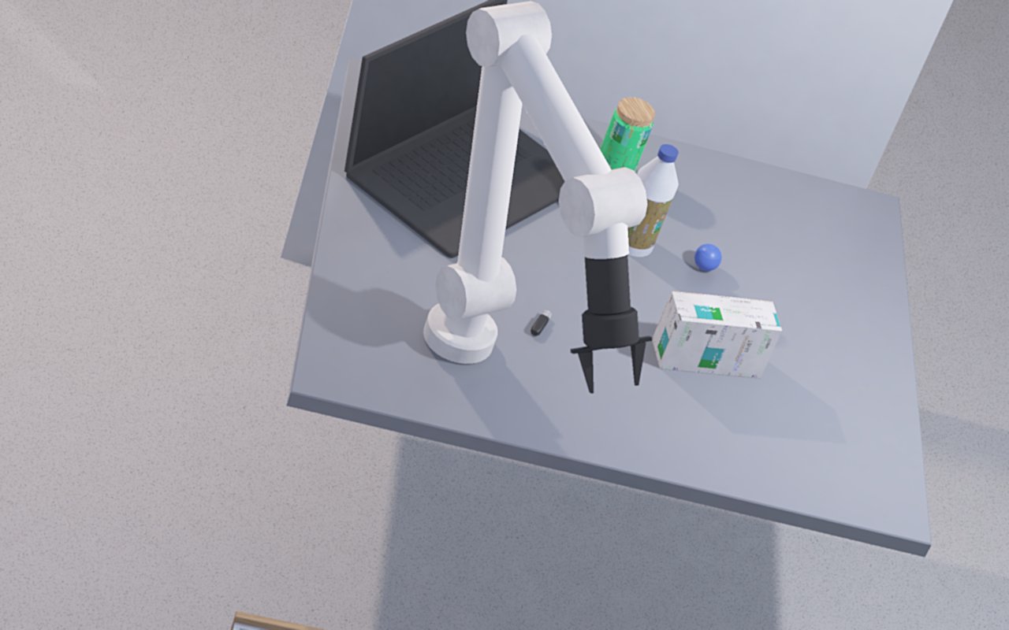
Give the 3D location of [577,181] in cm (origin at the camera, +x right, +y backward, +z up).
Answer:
(9.6, -347.9, 17.6)

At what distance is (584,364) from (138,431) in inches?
46.63

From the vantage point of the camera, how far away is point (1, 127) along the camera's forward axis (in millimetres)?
4966

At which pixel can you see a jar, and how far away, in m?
(627,133), 4.201 m

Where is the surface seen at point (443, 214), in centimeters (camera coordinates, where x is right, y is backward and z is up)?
(-9.4, -406.8, 15.5)

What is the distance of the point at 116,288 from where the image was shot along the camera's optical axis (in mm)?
4718

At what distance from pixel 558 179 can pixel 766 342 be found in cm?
48.1

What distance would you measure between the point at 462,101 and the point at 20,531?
0.988m

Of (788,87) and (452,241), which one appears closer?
(452,241)

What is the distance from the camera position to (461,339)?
3825 millimetres

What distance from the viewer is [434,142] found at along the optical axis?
419.6cm

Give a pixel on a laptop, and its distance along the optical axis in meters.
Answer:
(433, 135), 4.212 meters

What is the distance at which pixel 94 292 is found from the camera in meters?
4.695

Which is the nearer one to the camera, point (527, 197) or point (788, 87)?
point (527, 197)

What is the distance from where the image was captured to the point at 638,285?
13.404 feet

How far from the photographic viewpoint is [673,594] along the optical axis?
14.826 ft

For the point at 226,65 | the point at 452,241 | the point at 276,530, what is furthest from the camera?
the point at 226,65

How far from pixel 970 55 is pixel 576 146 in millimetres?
2766

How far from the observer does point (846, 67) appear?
455.5 centimetres
